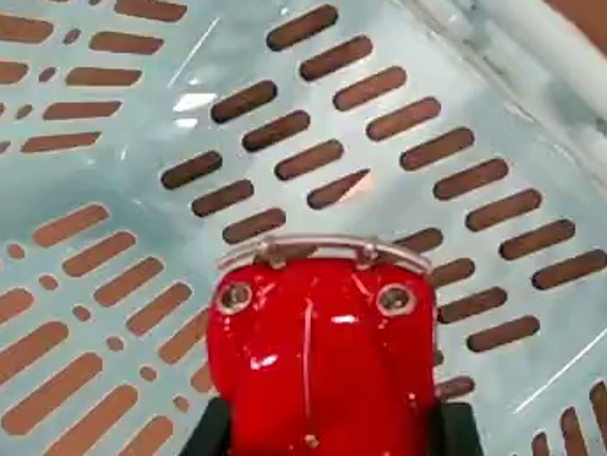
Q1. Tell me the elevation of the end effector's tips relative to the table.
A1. Roughly 7.5 in

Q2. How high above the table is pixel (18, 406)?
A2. Roughly 5.5 in

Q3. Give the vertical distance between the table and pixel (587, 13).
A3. Roughly 0.0 in

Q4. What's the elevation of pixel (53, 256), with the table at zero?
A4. Roughly 2.9 in

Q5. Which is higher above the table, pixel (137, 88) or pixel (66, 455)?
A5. Pixel (66, 455)

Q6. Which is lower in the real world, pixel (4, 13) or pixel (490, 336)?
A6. Pixel (490, 336)

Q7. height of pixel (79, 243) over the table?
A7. Roughly 2.1 in

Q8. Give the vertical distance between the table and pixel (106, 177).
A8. Roughly 0.6 in

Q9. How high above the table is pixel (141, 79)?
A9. Roughly 0.9 in

